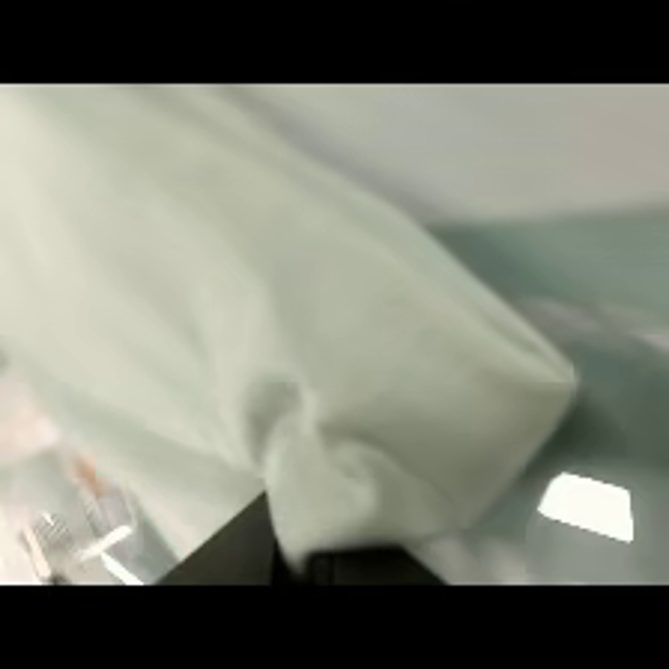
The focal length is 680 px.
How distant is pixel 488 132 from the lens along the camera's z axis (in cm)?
11.8

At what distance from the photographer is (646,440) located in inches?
4.91

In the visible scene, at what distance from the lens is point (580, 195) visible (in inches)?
4.37

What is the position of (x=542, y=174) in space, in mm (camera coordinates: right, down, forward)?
(42, -33, 114)

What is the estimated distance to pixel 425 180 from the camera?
136 mm

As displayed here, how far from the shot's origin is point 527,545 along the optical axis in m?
0.160

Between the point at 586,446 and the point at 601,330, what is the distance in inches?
1.04

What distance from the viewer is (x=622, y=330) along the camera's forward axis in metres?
0.119

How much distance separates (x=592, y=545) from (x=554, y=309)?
0.053 meters

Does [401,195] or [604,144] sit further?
[401,195]

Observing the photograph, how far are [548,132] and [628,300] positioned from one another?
0.031m

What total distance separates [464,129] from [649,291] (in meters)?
0.042

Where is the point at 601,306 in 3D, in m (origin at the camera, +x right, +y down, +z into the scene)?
(0.054, -0.011, 0.120)

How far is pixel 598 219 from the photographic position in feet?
0.364

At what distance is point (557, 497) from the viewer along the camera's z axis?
147 mm

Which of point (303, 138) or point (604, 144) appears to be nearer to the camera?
point (604, 144)

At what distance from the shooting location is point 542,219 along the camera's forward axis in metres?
0.120

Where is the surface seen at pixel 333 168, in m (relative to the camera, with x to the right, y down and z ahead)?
(0.010, -0.046, 0.157)

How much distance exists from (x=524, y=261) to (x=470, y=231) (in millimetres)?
13

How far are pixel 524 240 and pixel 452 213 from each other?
16 millimetres
